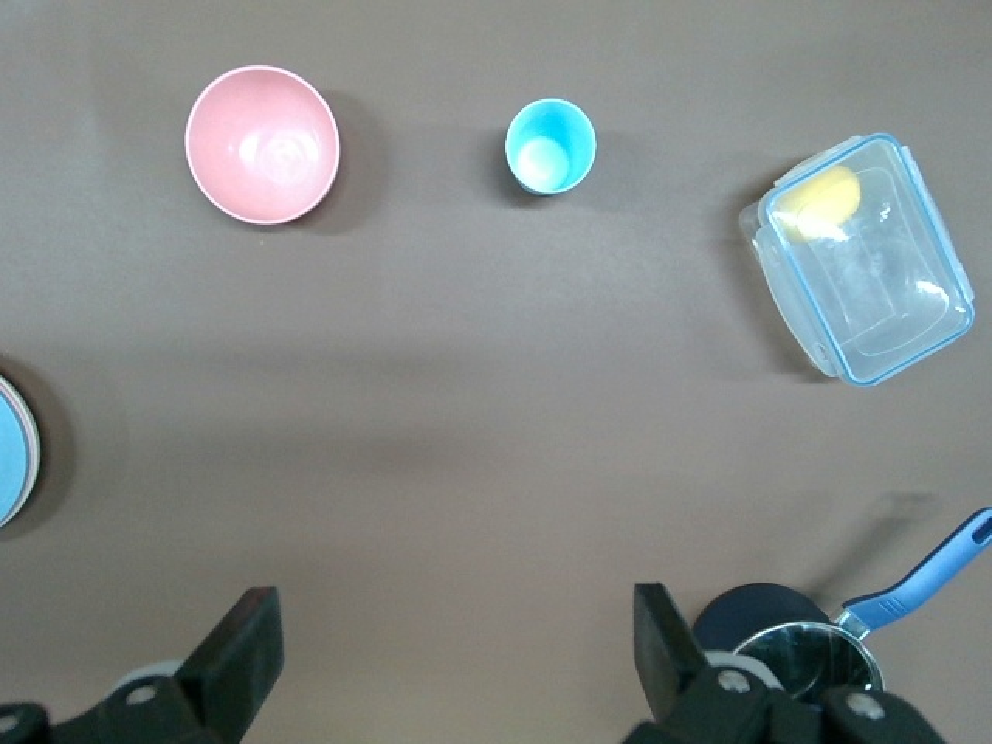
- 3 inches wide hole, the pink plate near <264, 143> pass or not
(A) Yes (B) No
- (B) No
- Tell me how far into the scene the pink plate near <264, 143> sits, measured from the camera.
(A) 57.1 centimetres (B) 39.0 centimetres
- (A) 57.1 centimetres
